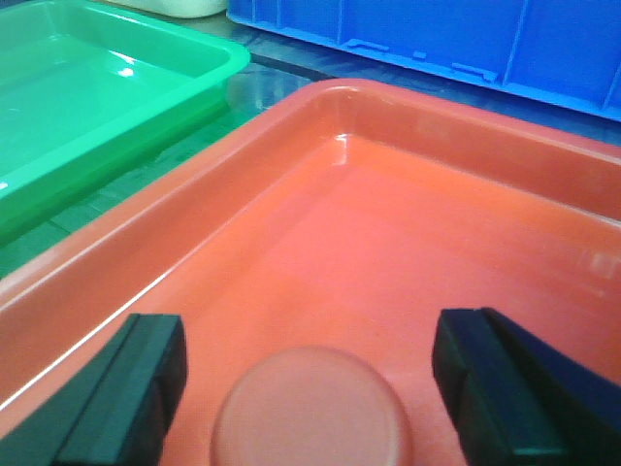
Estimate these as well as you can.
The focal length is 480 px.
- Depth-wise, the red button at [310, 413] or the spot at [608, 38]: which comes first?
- The red button at [310, 413] is nearer the lens.
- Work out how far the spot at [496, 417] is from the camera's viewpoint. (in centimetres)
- Somewhere near 8.0 centimetres.
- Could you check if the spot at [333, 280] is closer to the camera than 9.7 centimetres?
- no
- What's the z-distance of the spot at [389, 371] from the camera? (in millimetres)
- About 182 millimetres from the camera.
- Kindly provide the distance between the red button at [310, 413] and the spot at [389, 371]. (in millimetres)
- They're about 98 millimetres apart.
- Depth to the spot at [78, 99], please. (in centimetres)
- It's roughly 35.5 centimetres from the lens.
